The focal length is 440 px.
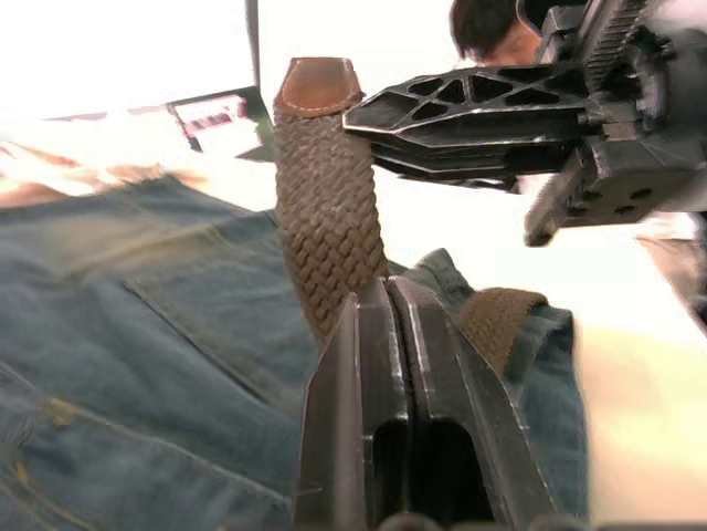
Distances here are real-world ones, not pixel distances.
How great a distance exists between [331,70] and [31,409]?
19.2 cm

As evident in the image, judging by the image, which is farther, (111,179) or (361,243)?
(111,179)

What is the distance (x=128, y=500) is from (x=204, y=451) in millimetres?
30

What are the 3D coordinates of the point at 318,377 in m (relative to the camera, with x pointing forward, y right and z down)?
(0.068, -0.005, 0.018)

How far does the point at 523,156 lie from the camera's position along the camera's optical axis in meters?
0.138

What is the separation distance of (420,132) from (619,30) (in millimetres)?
63

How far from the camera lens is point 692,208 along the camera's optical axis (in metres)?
0.139

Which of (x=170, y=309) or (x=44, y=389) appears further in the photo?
(x=170, y=309)

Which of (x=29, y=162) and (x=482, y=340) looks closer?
(x=482, y=340)

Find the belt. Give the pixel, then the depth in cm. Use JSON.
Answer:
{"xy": [326, 209], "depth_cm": 12.6}

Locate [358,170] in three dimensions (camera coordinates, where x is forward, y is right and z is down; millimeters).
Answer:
(131, 3, -28)

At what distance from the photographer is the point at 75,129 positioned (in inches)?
19.44

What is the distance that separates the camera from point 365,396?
60 mm

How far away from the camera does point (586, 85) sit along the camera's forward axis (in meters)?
0.131

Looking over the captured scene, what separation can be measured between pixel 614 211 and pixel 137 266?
0.301 meters

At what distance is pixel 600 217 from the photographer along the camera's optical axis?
140 mm

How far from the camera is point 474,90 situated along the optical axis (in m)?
0.134

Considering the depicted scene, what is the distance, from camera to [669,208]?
0.450 feet
